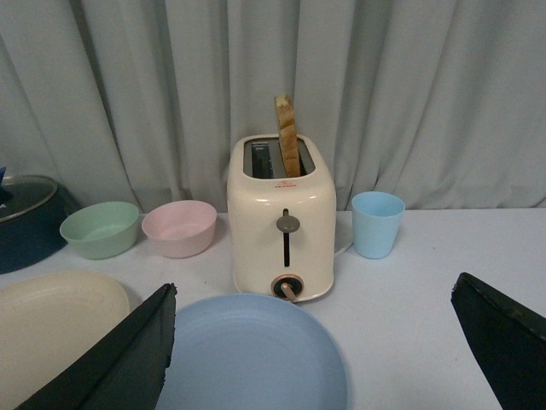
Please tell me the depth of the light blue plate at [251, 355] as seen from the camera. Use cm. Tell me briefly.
Close to 36.7 centimetres.

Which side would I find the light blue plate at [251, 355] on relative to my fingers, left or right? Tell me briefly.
Left for the light blue plate at [251, 355].

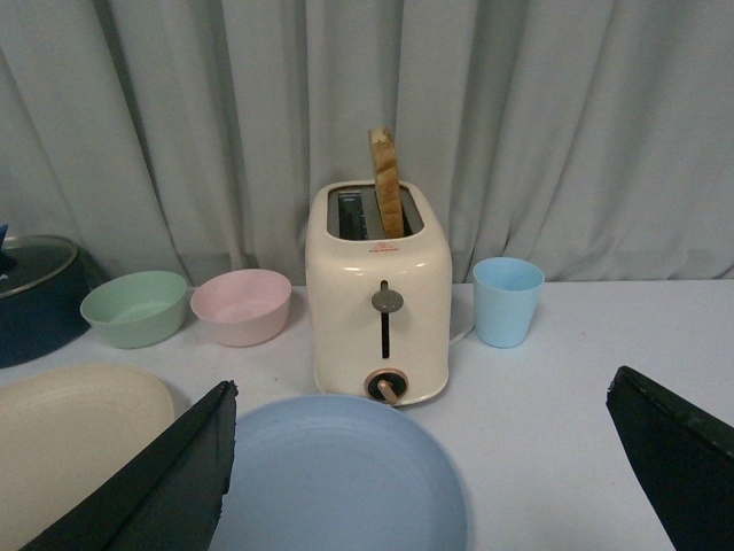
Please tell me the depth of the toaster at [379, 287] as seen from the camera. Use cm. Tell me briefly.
Close to 36.2 centimetres.

